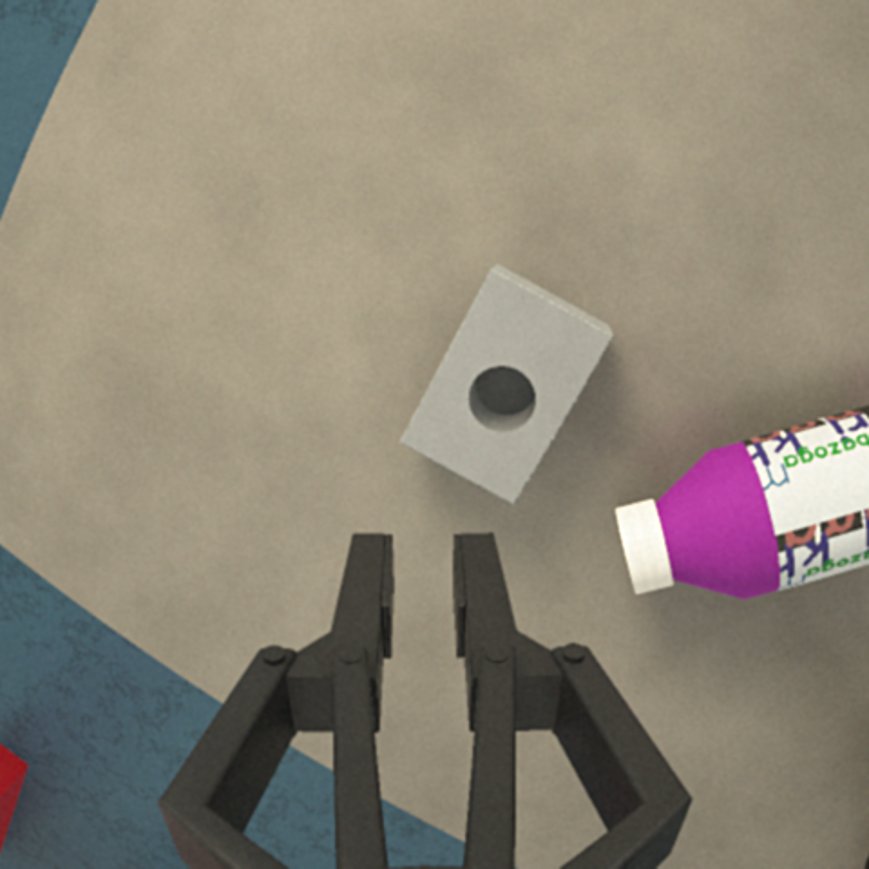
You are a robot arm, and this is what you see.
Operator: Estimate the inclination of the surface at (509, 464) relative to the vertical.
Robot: about 90°
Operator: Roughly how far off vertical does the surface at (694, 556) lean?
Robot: about 60°
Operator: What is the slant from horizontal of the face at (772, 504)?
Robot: about 31°
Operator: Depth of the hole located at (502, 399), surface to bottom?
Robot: about 22 mm
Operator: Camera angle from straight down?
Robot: about 19°
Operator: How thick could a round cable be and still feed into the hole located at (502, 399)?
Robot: about 22 mm
